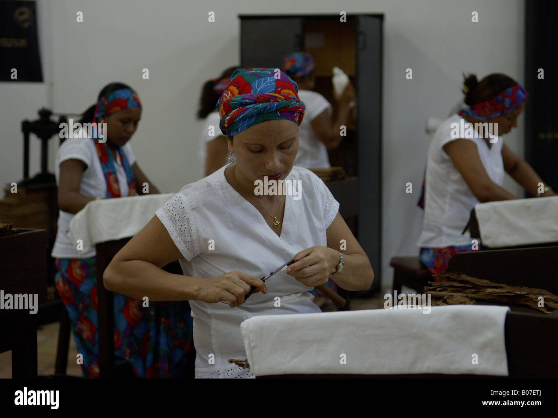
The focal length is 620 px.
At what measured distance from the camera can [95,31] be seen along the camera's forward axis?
5.73m

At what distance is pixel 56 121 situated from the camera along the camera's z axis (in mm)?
5703

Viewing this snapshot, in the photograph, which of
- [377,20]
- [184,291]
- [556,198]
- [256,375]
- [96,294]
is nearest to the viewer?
[256,375]

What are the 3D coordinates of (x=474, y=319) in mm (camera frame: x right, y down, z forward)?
(335, 190, 1068)

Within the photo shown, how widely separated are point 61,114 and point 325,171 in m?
3.17

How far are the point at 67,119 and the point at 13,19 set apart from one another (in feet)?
3.82

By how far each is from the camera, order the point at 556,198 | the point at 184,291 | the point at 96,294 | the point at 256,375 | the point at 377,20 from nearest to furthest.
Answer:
the point at 256,375
the point at 184,291
the point at 556,198
the point at 96,294
the point at 377,20

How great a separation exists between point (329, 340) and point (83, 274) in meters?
2.08

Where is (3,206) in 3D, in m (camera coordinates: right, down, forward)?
(-2.19, -0.02, 4.94)

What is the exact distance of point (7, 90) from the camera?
561 centimetres

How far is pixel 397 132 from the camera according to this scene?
5576mm

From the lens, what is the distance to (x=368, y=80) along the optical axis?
5033 millimetres

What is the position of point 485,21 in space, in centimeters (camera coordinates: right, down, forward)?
(179, -163, 541)

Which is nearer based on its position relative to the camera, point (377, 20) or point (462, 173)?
point (462, 173)

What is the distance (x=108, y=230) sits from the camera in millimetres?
2512

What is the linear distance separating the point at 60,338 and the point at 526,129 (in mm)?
4097

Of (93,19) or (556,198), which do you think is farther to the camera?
(93,19)

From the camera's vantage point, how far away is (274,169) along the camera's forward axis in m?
1.64

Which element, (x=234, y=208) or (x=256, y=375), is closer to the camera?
(x=256, y=375)

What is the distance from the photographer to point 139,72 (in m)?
5.76

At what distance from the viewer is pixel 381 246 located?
18.1ft

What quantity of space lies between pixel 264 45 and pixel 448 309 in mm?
4332

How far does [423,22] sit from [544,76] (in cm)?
111
